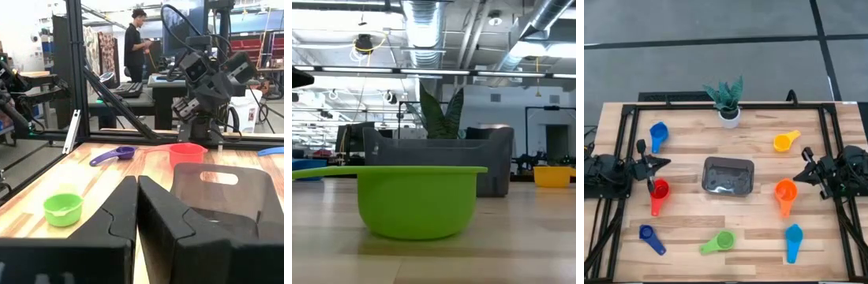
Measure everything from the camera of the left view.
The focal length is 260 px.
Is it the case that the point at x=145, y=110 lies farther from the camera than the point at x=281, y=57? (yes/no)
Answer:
No
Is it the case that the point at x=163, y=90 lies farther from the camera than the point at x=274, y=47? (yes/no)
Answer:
No
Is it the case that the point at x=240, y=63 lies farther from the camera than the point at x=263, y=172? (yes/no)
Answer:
Yes
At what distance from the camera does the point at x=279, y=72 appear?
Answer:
5085 millimetres
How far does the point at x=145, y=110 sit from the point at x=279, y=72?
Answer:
4802 millimetres
